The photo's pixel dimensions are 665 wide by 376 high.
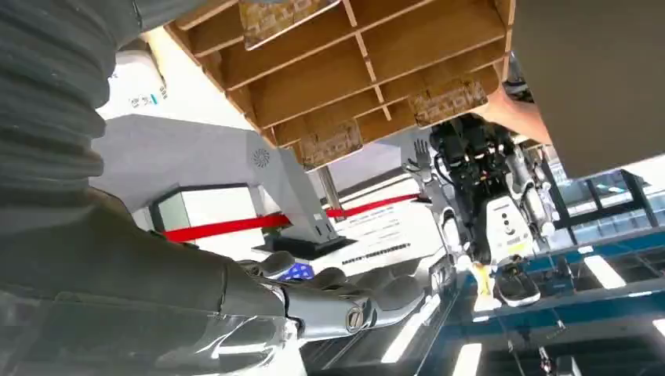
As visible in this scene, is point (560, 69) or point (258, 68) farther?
point (560, 69)

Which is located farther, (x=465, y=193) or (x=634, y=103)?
(x=465, y=193)

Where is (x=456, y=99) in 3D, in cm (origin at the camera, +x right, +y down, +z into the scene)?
(10.0, -7.4, 27.5)

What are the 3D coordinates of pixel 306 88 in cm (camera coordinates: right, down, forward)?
(-2.3, -8.8, 29.2)

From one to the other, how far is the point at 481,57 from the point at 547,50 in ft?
0.517

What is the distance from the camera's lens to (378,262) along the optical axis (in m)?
7.790

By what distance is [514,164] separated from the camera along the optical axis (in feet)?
7.058

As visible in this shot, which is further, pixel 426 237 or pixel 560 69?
pixel 426 237

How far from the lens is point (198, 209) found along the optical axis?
341.9cm

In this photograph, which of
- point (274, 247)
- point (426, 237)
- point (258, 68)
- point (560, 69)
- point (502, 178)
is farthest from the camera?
point (426, 237)

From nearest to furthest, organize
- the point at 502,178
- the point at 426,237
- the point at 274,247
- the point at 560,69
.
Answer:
the point at 560,69 → the point at 274,247 → the point at 502,178 → the point at 426,237

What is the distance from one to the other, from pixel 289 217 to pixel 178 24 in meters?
1.383

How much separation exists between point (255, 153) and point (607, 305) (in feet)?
13.422

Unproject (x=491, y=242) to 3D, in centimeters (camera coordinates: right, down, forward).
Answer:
(92.8, 30.4, 198.1)

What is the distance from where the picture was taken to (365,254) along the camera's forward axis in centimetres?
790.1

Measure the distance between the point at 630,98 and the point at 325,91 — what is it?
0.948ft

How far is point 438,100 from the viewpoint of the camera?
0.281 meters

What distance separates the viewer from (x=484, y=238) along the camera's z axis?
2015mm

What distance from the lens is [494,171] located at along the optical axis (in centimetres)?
207.6

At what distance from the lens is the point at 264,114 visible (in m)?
0.298

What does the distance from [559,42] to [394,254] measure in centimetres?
750.7

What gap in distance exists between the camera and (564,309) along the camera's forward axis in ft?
12.362

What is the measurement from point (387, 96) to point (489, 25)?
9.4 centimetres
